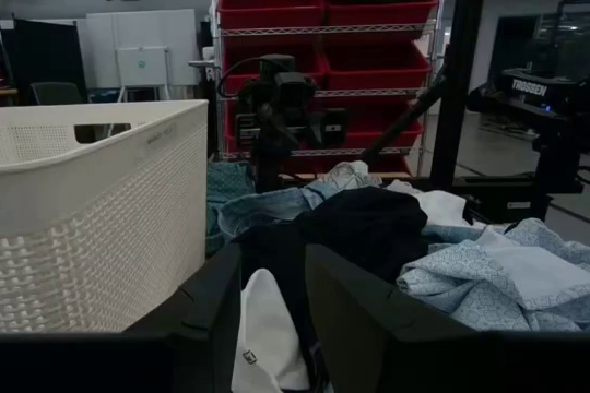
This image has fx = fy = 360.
**If you stood in front of the camera looking at it, would the white bin at pixel 49,225 be on your right?**
yes

**In standard image coordinates, is the x value of the white bin at pixel 49,225 greater than half the image width?**
no

